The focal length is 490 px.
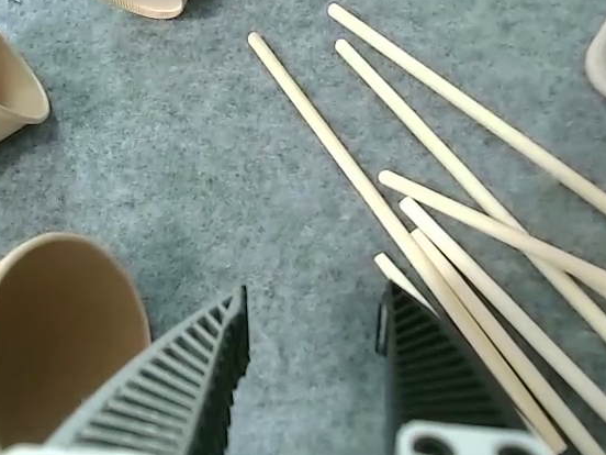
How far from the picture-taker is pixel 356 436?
17.1cm

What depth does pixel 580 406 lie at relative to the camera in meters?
0.16

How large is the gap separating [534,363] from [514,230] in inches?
1.76

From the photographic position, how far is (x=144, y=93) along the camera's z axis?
228 mm

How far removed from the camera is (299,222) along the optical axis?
19.7 cm

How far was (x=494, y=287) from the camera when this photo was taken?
17.2 centimetres

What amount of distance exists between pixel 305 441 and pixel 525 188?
4.75 inches

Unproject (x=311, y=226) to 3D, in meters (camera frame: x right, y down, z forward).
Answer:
(0.003, 0.000, 0.195)

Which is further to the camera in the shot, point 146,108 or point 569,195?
point 146,108

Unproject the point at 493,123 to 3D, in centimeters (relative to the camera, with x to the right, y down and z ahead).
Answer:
(7.3, -4.0, 19.1)

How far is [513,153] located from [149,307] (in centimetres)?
15.3

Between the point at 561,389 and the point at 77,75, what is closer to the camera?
the point at 561,389

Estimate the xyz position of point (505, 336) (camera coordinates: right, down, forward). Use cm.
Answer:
(6.8, 3.7, 16.9)

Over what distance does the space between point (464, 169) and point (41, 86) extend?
0.649ft

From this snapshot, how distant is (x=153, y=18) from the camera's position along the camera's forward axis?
0.793ft

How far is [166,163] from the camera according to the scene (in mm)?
215

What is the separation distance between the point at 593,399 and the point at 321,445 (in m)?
0.09

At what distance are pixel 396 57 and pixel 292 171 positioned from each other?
2.60 inches

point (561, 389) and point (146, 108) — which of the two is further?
point (146, 108)

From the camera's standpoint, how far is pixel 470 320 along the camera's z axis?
172mm

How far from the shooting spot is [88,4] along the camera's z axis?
251 millimetres
